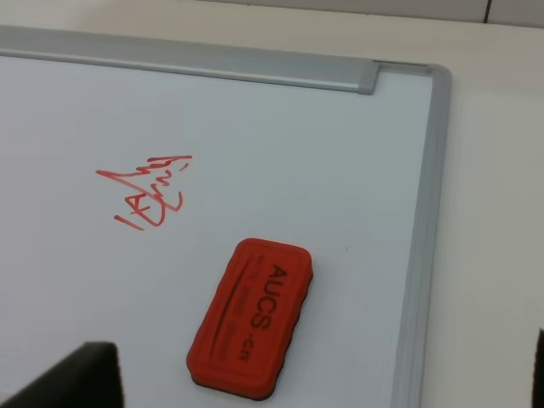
the red eraser real width (cm)	6
nearest to cam (the red eraser|the denser red scribble)	red eraser
the red eraser estimated length (cm)	11
